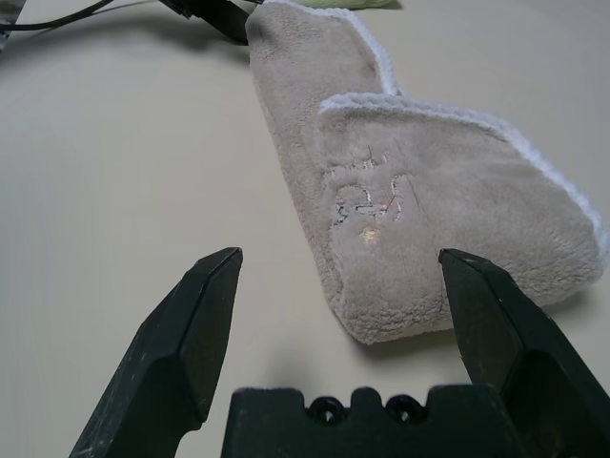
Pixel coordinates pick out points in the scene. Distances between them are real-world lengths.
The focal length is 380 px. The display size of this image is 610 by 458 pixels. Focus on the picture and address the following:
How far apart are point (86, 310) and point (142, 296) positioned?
25 mm

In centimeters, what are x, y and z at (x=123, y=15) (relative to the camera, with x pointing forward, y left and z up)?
(38.6, 18.2, 22.1)

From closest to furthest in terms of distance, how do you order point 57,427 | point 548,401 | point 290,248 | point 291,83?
point 548,401 < point 57,427 < point 290,248 < point 291,83

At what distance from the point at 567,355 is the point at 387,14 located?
0.446 metres

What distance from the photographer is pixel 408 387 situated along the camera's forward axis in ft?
0.521

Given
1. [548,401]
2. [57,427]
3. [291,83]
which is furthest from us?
[291,83]

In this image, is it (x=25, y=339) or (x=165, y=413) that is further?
(x=25, y=339)

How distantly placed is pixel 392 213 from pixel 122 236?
0.465 feet

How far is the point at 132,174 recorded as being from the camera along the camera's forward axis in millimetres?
233

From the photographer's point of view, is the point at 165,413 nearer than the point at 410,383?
Yes

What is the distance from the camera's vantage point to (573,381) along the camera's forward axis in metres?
0.068

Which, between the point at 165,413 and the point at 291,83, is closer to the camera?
the point at 165,413

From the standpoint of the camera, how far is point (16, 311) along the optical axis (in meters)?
0.171

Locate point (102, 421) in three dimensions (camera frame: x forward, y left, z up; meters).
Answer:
(0.065, 0.034, -0.033)

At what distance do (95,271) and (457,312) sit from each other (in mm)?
166

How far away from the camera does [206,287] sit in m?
0.100

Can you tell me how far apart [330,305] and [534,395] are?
0.109 m

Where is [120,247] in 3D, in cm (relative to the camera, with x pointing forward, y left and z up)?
(19.7, 9.4, -0.9)

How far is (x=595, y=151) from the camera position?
27.7cm

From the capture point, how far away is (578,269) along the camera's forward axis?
170 millimetres

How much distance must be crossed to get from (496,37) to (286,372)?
420mm

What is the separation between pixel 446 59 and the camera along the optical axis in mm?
361

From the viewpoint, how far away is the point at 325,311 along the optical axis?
0.180 metres
